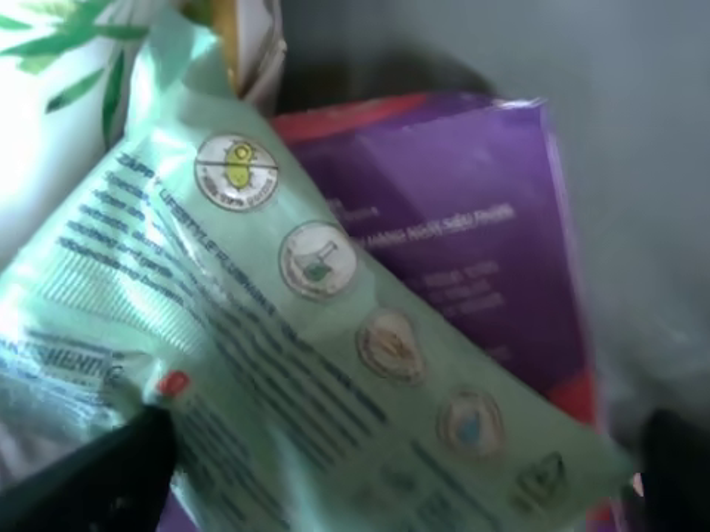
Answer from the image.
(1) depth of the purple box near 485,207
In metres, please.
Solution: 0.094
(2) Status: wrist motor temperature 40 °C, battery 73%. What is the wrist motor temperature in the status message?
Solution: The wrist motor temperature is 40 °C.
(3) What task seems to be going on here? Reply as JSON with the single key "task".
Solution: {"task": "picking up a pale green pouch from among other packages"}
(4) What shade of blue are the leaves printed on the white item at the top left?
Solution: They are green, not blue.
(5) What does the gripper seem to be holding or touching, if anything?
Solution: The pale green pouch, it seems.
(6) Now determine: the surface at 366,98 or the surface at 170,96, which is farther from the camera?
Solution: surface at 366,98
(7) Please tell me the depth of the pale green pouch near 293,325 as seen from the camera. In metres, please.
Solution: 0.082
